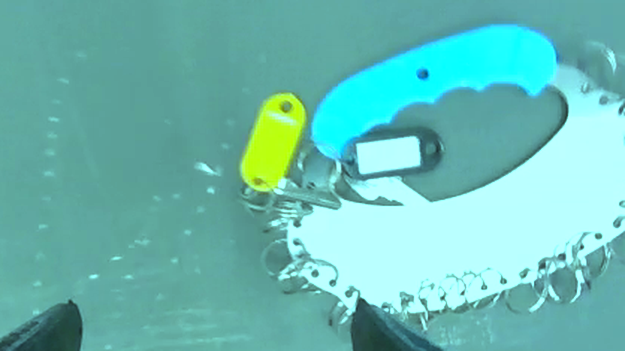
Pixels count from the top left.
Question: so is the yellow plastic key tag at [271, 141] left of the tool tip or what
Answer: no

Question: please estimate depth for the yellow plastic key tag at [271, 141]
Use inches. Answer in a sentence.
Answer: The yellow plastic key tag at [271, 141] is at a depth of 11.3 inches.

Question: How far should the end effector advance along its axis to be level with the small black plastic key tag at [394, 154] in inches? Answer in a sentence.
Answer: The forward offset of the small black plastic key tag at [394, 154] from the gripper's fingertips along the gripper's pointing direction is 5.1 inches.

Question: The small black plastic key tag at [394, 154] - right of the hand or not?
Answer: yes

